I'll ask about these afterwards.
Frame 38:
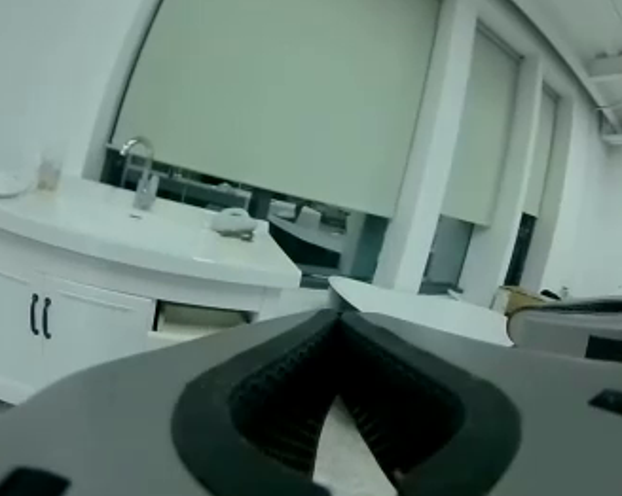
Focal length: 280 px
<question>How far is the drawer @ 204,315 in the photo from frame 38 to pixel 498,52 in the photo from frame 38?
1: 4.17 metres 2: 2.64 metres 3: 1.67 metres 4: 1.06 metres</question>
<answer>2</answer>
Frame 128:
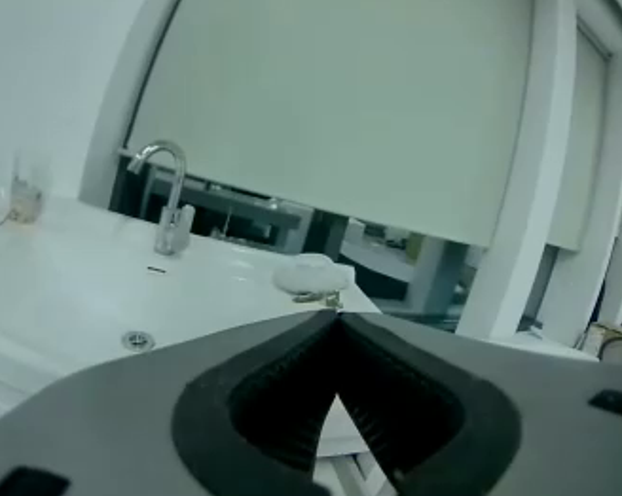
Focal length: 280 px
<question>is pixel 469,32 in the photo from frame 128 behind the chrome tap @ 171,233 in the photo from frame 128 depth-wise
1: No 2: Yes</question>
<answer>2</answer>
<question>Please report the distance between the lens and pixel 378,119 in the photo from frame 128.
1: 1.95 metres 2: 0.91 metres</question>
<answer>2</answer>
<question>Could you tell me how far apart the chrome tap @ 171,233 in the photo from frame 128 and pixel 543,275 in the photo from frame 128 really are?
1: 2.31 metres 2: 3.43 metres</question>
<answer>1</answer>
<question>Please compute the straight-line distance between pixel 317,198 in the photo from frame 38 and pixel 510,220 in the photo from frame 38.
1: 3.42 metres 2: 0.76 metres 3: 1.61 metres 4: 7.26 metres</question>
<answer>3</answer>
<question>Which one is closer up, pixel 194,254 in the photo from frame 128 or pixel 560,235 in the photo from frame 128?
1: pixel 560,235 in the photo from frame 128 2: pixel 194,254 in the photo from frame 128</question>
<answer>2</answer>
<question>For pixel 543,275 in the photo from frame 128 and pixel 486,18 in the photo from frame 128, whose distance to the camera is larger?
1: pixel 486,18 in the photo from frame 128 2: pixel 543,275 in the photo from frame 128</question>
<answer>2</answer>
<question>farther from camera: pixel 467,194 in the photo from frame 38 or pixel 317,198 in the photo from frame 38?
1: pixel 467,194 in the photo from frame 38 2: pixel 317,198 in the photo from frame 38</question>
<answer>1</answer>
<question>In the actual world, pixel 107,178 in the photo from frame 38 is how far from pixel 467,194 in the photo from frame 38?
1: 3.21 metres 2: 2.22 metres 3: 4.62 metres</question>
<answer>2</answer>
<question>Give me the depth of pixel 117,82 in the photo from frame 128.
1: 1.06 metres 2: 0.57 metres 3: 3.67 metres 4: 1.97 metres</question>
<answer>2</answer>
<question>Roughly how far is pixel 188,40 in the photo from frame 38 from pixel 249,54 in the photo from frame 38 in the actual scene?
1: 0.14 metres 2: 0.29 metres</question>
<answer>2</answer>
